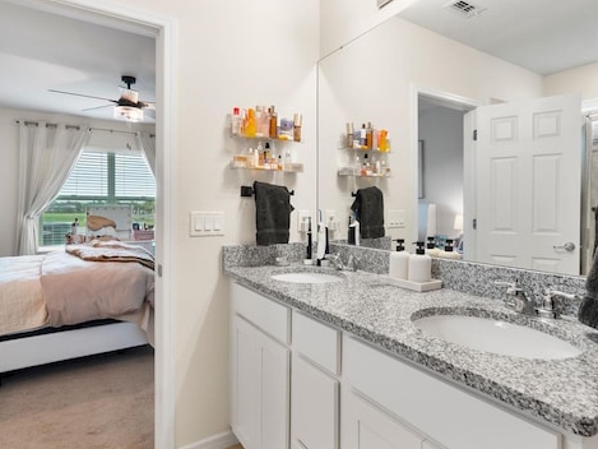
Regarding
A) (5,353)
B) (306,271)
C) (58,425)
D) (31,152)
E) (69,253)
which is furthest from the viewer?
(31,152)

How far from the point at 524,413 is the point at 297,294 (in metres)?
0.84

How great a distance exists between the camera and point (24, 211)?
17.1ft

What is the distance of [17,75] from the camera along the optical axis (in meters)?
3.80

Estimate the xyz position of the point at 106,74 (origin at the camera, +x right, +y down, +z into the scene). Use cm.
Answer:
(-171, -136, 367)

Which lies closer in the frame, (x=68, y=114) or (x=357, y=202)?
(x=357, y=202)

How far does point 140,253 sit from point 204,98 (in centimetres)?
237

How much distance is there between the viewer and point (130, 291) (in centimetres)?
300

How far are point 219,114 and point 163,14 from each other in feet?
1.56

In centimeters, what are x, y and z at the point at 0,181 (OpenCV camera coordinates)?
(-360, -53, 513)

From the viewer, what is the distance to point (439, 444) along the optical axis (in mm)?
815

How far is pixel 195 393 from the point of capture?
191cm

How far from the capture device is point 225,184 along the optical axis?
1941 millimetres

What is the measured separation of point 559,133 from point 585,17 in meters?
0.33

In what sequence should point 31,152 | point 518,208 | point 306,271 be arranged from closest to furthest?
point 518,208 < point 306,271 < point 31,152

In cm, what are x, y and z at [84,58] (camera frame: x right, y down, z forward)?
(-169, -133, 327)

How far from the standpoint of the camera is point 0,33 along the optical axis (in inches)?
114

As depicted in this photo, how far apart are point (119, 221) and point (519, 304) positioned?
5695mm

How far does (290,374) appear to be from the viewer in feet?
4.60

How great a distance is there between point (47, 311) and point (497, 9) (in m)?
3.16

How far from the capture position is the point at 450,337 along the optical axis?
3.79ft

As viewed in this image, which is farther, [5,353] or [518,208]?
[5,353]

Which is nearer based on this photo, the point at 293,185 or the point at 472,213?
the point at 472,213
